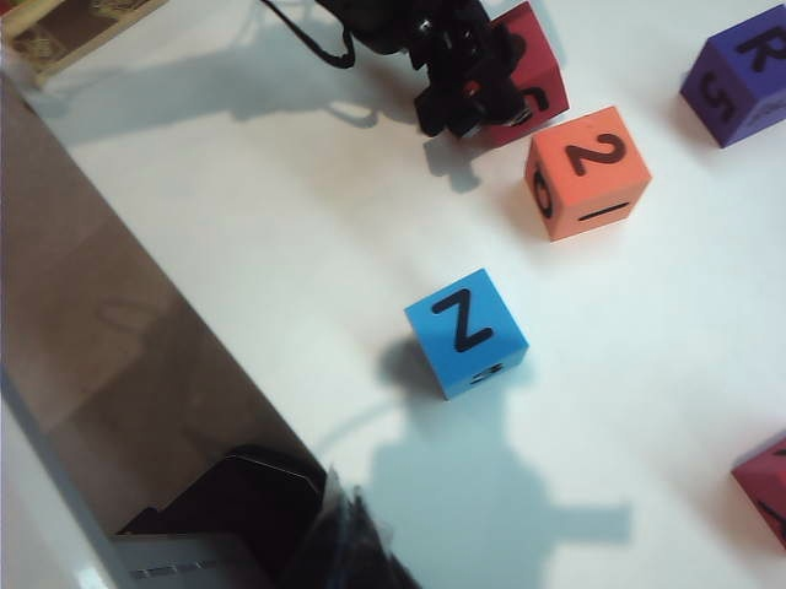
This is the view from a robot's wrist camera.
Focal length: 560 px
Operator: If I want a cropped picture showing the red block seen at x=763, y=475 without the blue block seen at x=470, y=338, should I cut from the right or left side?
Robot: left
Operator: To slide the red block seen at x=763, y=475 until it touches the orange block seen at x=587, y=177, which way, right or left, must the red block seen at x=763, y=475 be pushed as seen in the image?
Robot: left
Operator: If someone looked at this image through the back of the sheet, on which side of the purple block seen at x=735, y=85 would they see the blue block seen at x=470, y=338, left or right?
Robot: right
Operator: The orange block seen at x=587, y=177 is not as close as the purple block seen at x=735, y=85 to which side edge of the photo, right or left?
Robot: right
